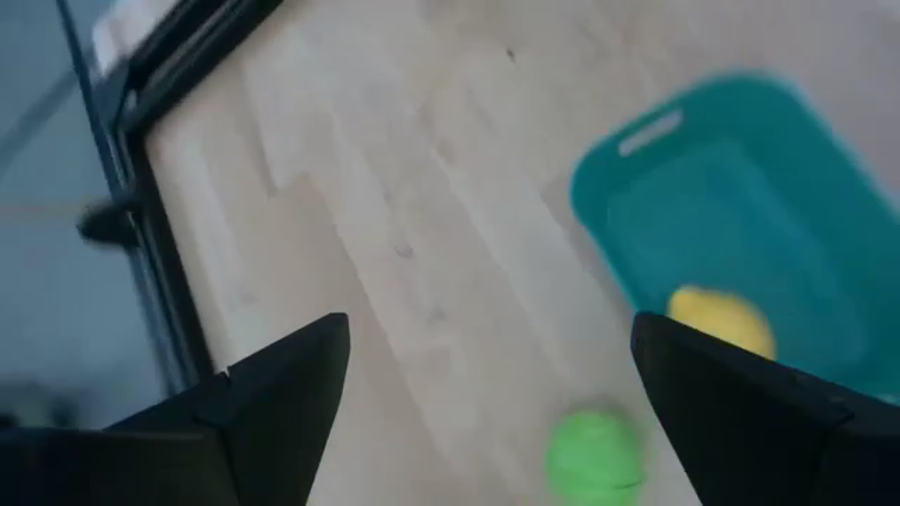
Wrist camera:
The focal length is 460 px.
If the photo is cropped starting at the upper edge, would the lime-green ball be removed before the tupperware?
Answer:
no
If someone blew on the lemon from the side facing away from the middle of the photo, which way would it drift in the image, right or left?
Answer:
left
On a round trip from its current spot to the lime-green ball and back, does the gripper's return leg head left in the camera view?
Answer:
yes
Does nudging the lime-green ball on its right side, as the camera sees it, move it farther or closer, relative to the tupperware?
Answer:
farther
